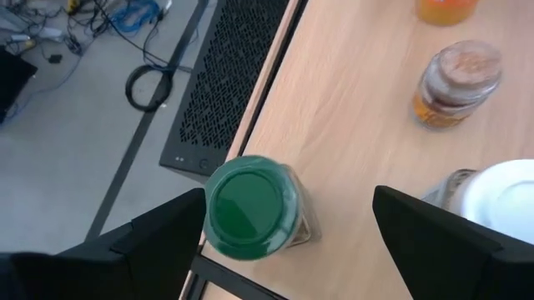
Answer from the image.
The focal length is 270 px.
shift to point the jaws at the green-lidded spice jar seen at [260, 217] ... Left: 1.3 centimeters / down: 0.5 centimeters
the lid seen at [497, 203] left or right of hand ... Right
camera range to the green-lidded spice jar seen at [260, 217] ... 10.8 centimeters
